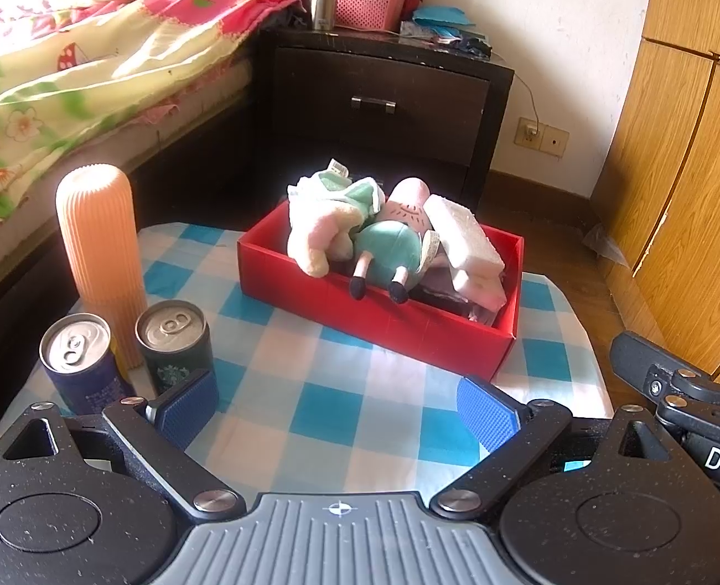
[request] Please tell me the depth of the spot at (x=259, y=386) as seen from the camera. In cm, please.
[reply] 35.6cm
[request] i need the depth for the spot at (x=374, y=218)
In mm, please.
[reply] 443mm
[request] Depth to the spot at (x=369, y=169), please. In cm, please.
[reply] 89.5cm
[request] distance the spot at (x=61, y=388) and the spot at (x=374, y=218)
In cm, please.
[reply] 34.4cm
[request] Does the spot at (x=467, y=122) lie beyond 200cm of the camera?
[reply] No
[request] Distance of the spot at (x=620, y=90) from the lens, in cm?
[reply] 96.7cm
